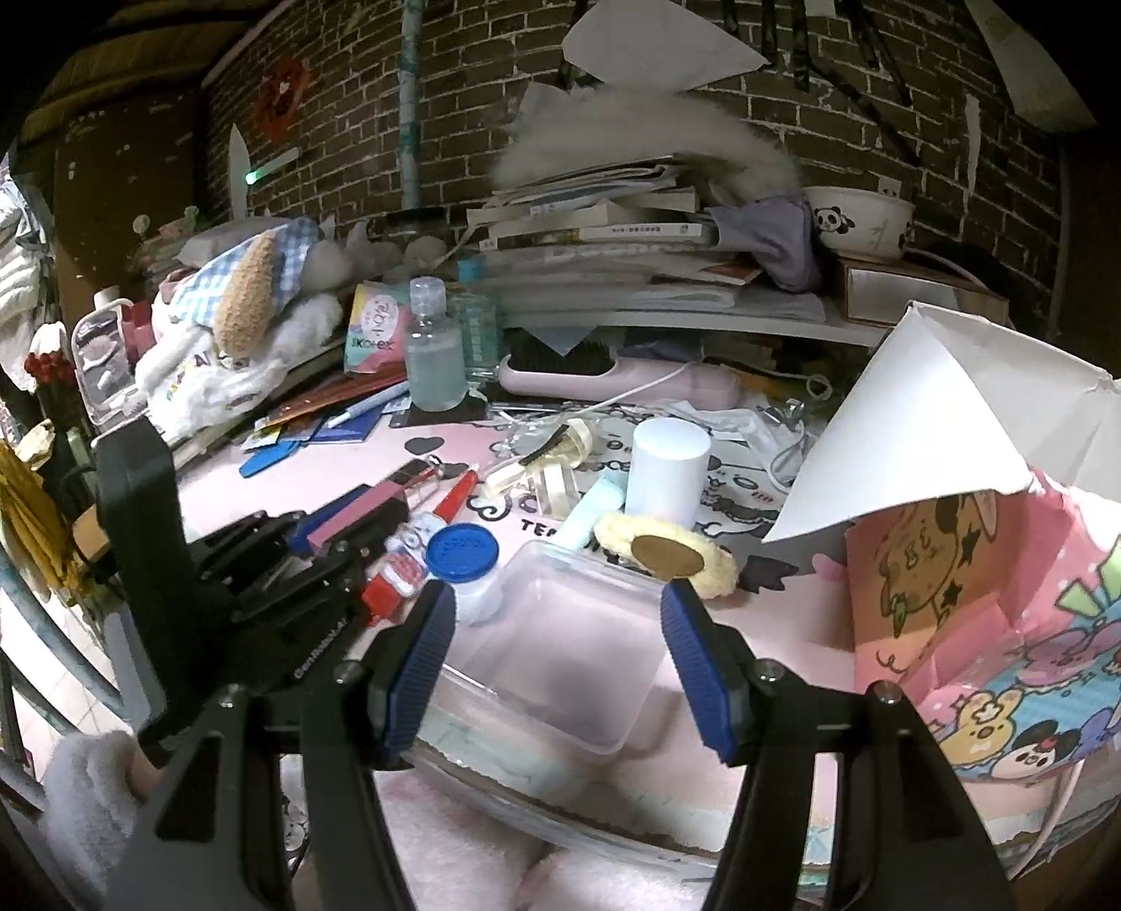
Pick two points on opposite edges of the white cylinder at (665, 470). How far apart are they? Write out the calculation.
Real span ≈ 3.8 cm
Endpoints: (630, 466), (706, 476)
Span in the image = √((706 − 630)² + (476 − 466)²) = 77 px
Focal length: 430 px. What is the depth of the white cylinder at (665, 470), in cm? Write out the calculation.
Depth = focal length × real span ÷ span in the image = 430 × 3.8 ÷ 77 = 21.2 cm
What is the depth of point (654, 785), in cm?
11.8
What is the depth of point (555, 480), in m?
0.251
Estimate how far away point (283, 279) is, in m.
0.294
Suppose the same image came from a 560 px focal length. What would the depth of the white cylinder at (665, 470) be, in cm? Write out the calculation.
Depth = focal length × real span ÷ span in the image = 560 × 3.8 ÷ 77 = 27.6 cm
